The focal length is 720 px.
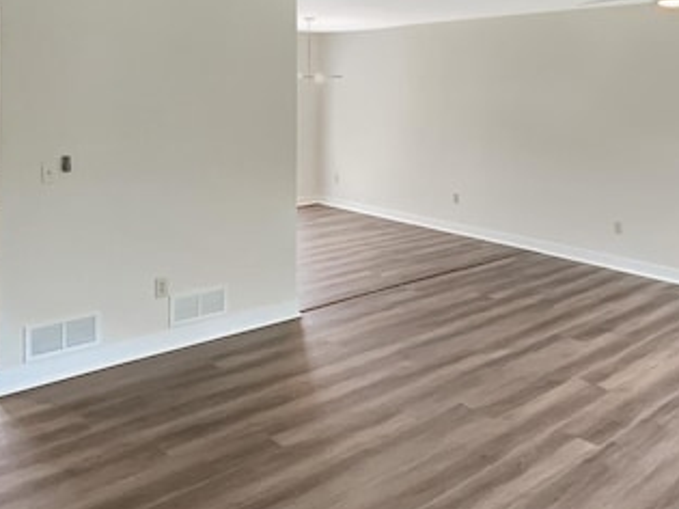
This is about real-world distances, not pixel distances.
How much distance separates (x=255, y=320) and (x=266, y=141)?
4.12 ft

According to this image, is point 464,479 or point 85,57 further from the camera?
point 85,57

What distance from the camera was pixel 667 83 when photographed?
620cm

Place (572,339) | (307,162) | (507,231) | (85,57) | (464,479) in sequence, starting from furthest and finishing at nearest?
(307,162), (507,231), (572,339), (85,57), (464,479)

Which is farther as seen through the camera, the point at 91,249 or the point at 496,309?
the point at 496,309

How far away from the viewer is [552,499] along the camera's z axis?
2.96 metres

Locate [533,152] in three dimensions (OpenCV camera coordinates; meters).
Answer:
(2.03, -1.07, 7.42)

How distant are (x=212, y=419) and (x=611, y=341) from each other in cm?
274

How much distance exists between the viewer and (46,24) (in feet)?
12.7

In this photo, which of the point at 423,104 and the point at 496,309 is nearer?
the point at 496,309

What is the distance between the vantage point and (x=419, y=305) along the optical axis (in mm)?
5654

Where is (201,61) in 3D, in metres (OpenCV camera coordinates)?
(-0.87, -1.22, 4.55)

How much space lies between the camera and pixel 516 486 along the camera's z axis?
3057mm

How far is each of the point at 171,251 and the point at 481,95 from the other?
14.7ft

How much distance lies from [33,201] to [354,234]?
471 centimetres

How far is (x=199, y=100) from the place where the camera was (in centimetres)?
459

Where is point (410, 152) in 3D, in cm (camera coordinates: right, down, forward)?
(89, -127, 883)

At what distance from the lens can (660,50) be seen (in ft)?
20.3

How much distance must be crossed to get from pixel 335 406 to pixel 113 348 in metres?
1.49

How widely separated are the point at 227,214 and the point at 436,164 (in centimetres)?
420

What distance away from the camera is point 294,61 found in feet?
16.5

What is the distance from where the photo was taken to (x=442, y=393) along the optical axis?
13.1ft

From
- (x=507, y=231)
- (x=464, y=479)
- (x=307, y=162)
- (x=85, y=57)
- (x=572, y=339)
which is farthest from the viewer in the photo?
(x=307, y=162)
